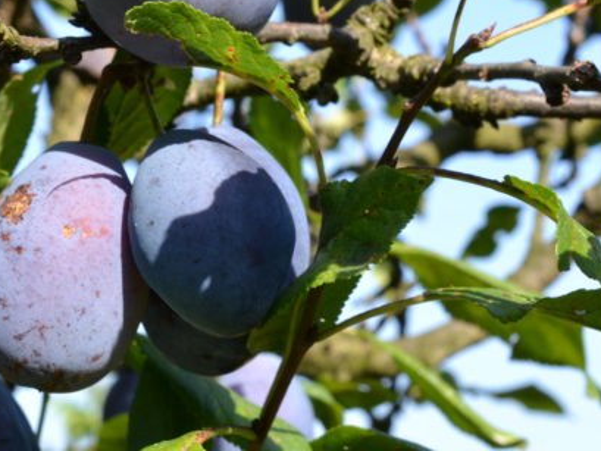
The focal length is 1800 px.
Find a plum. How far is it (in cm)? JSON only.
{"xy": [56, 272], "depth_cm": 36.4}
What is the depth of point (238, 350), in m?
0.38
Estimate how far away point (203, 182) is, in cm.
35.9
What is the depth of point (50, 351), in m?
0.36
